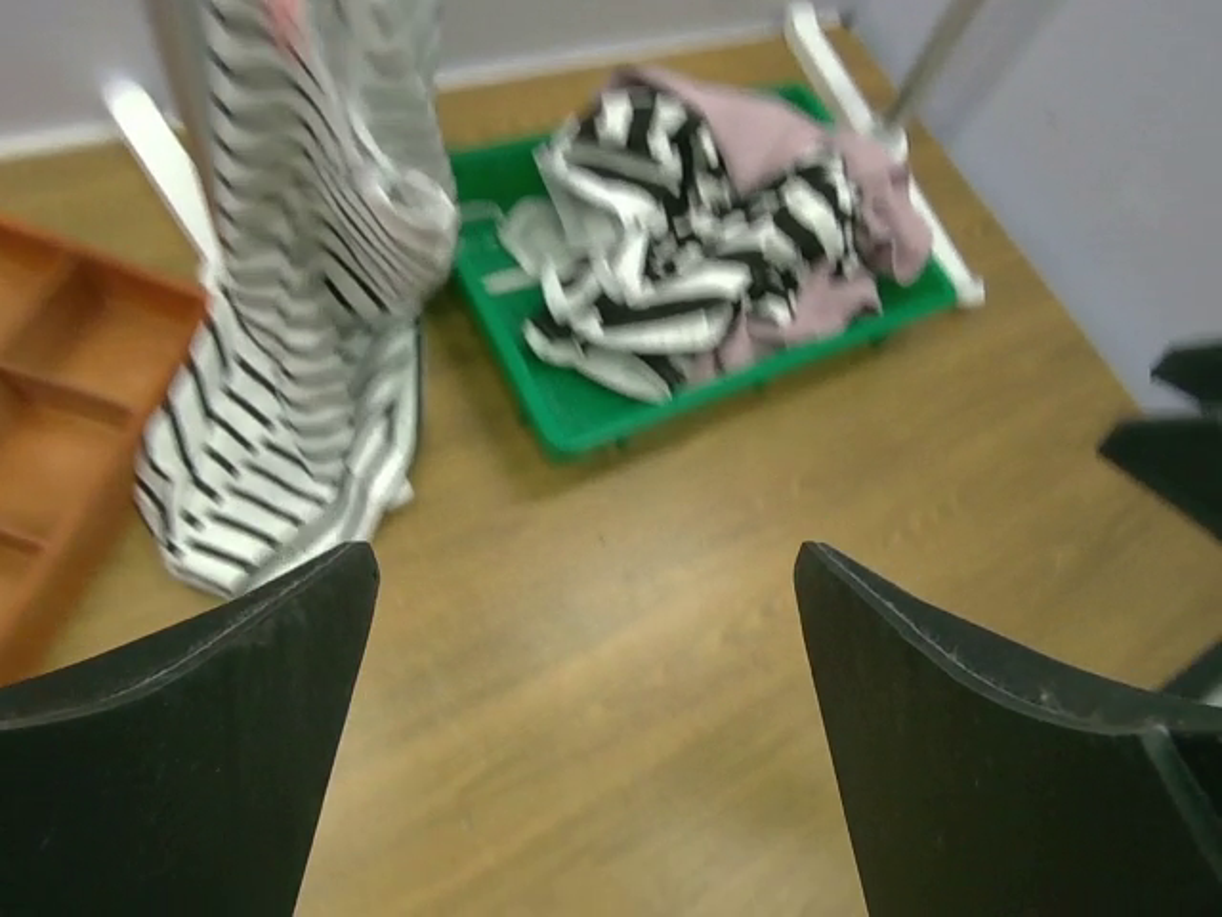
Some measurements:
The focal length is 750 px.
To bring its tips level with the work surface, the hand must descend 33.4 cm.
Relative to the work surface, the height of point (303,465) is 2.5 cm.
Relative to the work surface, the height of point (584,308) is 5.1 cm.
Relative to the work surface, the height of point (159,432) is 4.4 cm.
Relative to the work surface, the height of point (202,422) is 4.1 cm.
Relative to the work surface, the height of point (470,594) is 0.0 cm.
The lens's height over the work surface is 47.5 cm.
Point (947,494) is 0.0 cm above the work surface.
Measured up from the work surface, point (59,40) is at 6.6 cm.
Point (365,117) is 25.6 cm above the work surface.
